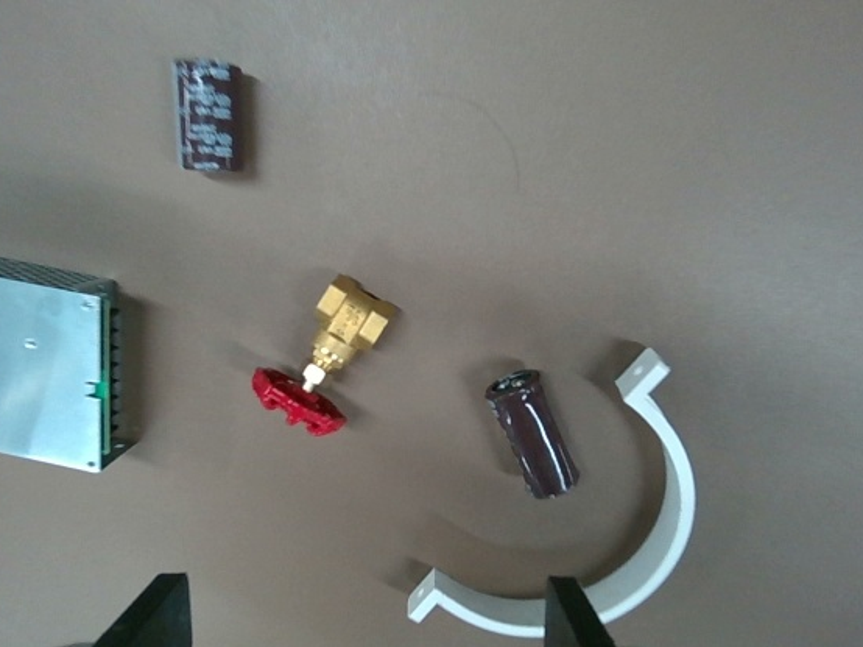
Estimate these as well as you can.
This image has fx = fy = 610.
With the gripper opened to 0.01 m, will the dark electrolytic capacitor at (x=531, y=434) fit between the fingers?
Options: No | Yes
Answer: No
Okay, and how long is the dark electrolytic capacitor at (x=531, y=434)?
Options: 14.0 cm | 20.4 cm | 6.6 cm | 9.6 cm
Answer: 6.6 cm
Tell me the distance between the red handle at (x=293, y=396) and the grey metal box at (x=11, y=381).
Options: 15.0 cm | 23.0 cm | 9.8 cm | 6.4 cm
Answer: 15.0 cm
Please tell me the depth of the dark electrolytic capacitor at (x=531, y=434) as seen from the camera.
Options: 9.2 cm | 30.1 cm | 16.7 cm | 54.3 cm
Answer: 30.1 cm
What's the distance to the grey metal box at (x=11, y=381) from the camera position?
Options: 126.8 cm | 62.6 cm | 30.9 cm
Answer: 30.9 cm
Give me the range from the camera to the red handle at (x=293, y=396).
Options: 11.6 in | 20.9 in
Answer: 11.6 in
